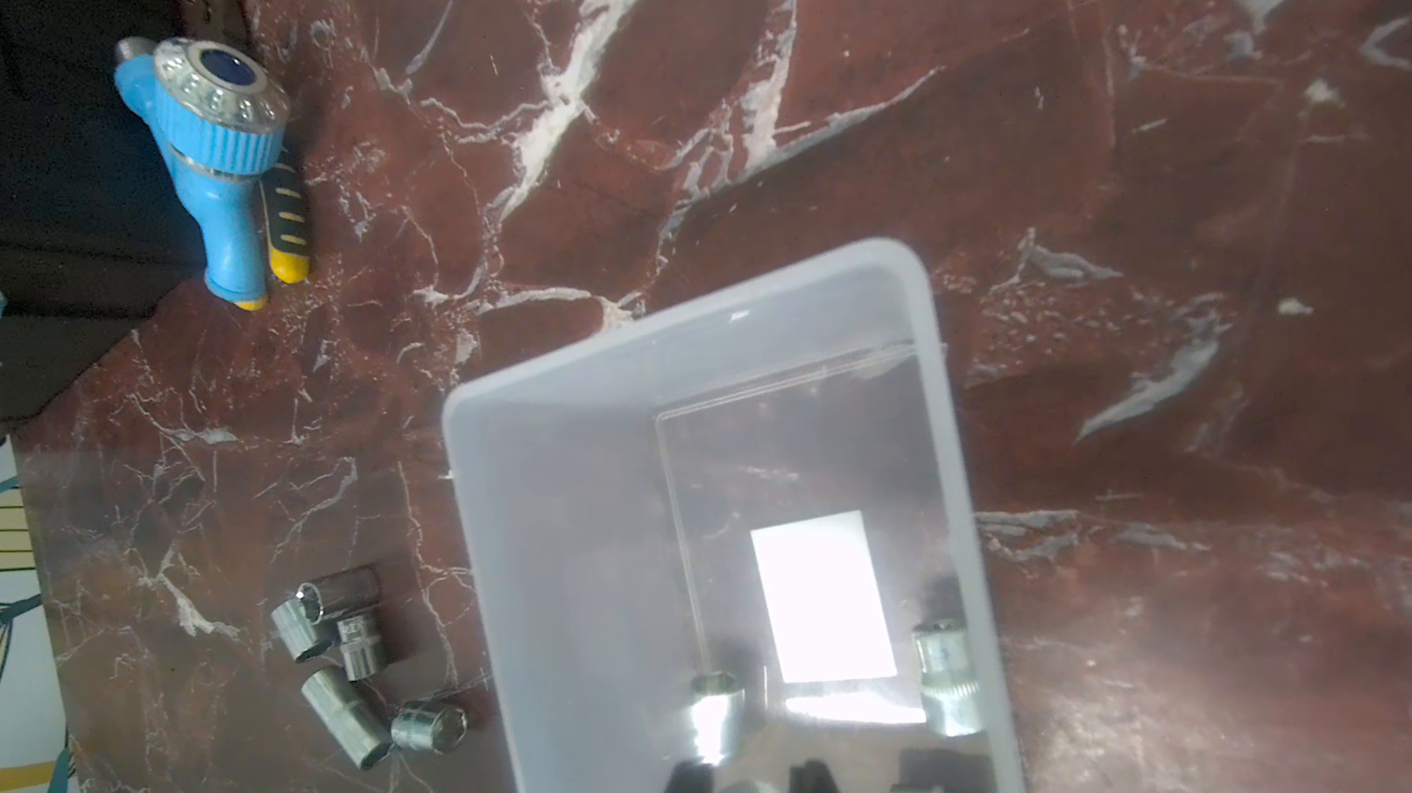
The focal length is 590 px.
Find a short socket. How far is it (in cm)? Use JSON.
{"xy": [354, 726], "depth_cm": 26.9}
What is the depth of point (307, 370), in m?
0.277
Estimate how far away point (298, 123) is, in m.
0.262
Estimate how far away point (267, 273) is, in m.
0.266
